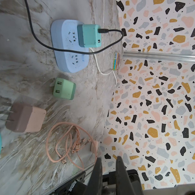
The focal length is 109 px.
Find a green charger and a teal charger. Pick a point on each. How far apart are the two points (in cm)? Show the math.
Green charger: pixel (63, 88), depth ≈ 24.0 cm
Teal charger: pixel (89, 35), depth ≈ 23.2 cm
Offset in the image plane ≈ 11.9 cm
Depth offset = 24.0 - 23.2 = 0.8 cm
Distance = √(offset in the image plane² + depth offset²) = √(11.9² + 0.8²) = 11.9 cm
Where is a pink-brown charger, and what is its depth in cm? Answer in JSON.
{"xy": [25, 118], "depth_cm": 16.9}
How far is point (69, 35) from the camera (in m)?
0.218
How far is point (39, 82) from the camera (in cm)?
20.8
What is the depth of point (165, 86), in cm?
74.1
